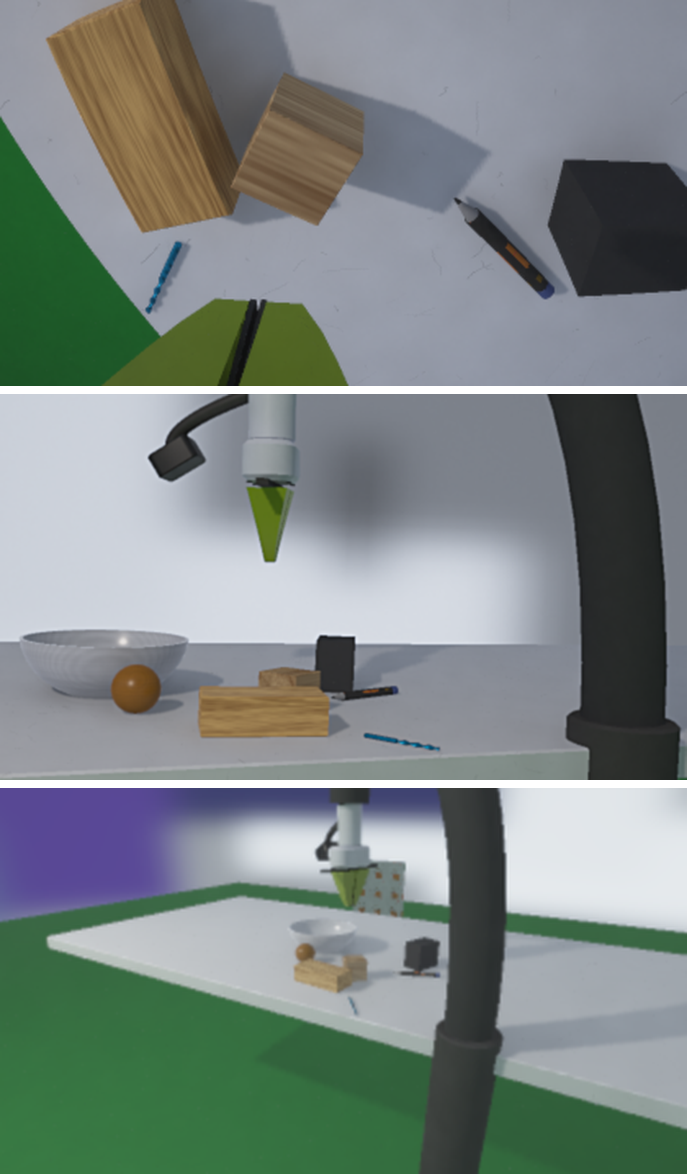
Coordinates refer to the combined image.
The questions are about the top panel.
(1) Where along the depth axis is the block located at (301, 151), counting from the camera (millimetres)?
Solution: About 201 mm.
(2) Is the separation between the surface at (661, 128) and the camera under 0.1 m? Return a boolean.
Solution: False
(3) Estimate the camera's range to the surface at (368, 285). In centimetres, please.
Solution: Looks like 29.2 cm.
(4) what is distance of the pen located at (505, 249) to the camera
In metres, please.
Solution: Depth: 0.263 m.
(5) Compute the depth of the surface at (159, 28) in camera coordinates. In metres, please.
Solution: 0.188 m or so.
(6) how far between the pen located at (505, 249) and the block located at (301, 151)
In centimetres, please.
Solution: They're about 12.7 cm apart.
